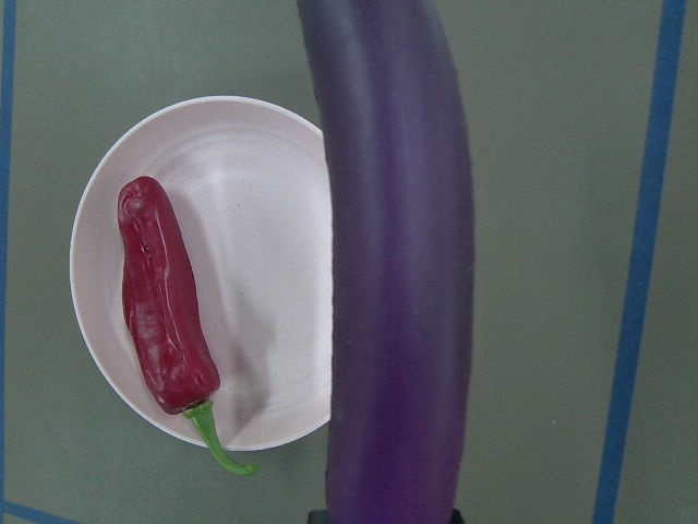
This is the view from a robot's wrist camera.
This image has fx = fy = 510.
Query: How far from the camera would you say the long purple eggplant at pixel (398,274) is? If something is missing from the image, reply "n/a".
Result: 8.1 cm
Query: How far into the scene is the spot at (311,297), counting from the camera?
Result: 30.0 cm
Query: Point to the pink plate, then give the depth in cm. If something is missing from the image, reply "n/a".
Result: (262,198), 30.3 cm
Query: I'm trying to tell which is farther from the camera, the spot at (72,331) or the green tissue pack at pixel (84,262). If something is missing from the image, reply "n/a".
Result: n/a
